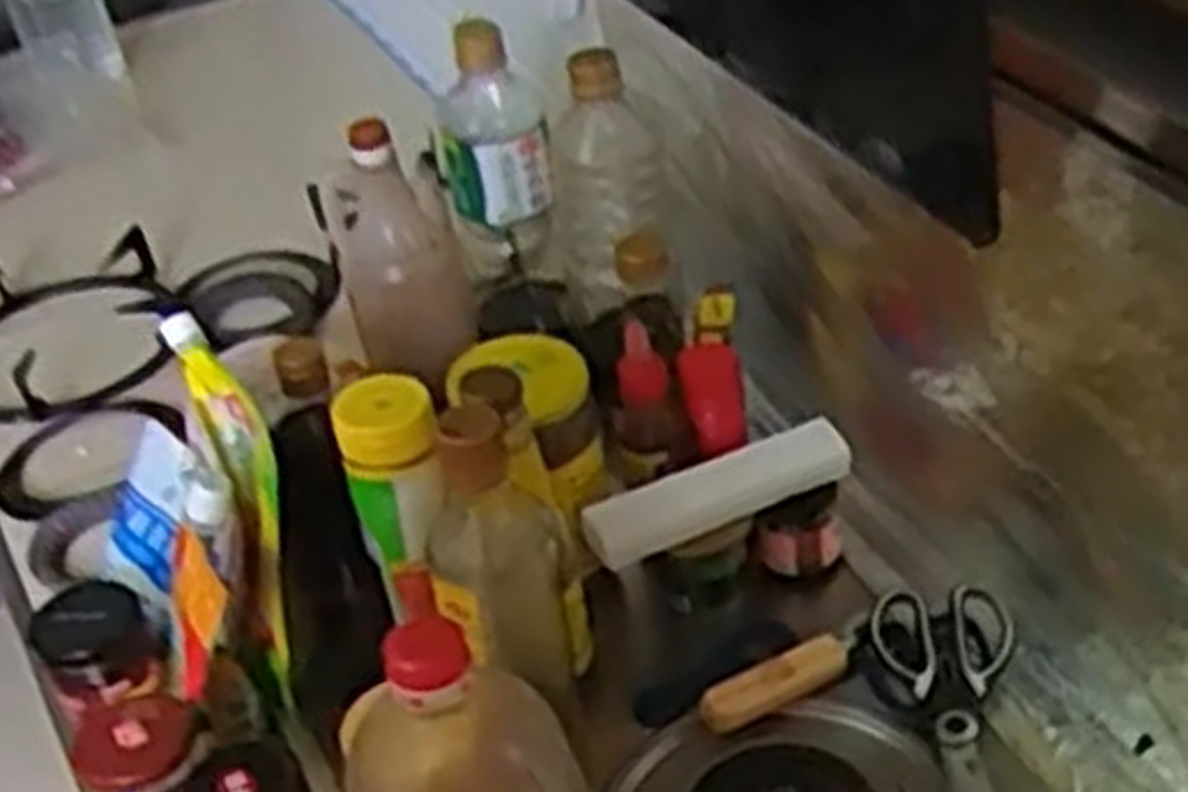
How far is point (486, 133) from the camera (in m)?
1.114
